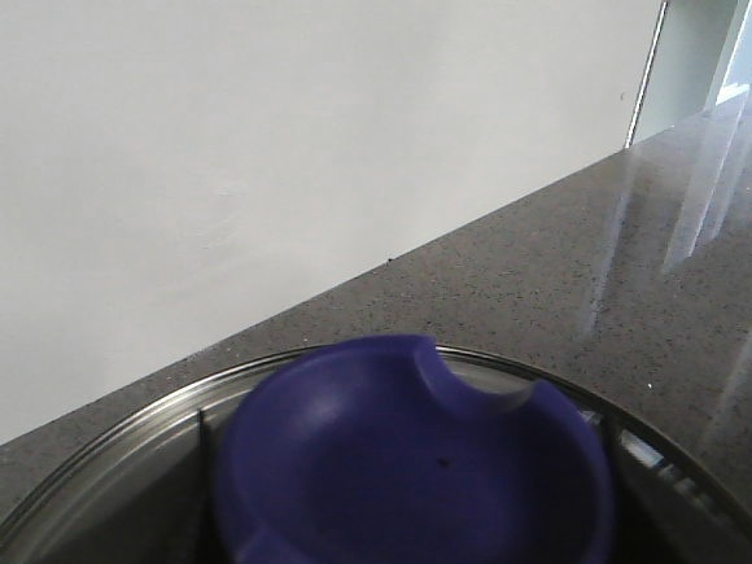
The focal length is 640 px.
The blue bowl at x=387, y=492 — depth? (Unit: cm) Number only.
=> 10.2
How far do I shift left or right to line up with the blue bowl? (Unit: cm)
=> left by 0.4
